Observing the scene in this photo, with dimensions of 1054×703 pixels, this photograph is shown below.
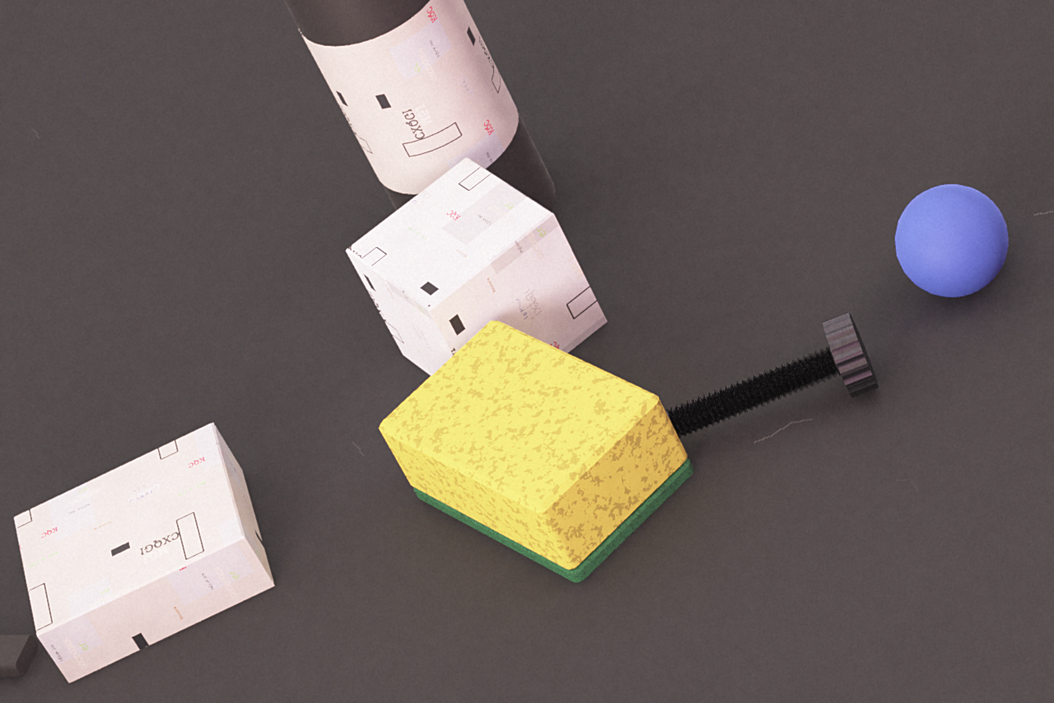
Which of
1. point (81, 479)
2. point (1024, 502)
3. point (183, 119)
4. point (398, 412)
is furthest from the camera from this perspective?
point (183, 119)

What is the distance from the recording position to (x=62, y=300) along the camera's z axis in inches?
59.53

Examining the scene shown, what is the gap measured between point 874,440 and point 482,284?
15.9 cm

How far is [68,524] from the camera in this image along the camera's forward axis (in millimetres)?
1356

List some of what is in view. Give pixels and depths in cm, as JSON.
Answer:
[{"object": "bolt", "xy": [785, 379], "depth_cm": 128.0}]

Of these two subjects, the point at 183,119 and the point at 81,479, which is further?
the point at 183,119

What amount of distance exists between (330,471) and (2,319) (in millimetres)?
218

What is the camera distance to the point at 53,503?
136.9cm

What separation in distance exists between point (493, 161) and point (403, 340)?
0.078m

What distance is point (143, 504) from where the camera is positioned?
134.8 centimetres

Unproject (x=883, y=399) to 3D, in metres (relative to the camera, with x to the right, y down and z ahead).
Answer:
(0.124, 0.017, 1.279)

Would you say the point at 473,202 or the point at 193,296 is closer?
the point at 473,202

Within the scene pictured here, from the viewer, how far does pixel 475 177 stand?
1.366 m

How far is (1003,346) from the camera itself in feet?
4.186

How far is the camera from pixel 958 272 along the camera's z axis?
127.9 cm

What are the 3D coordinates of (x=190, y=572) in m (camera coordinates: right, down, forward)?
(-0.121, 0.079, 1.316)

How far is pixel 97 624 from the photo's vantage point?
4.332 ft

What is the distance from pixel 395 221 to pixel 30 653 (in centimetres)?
20.9
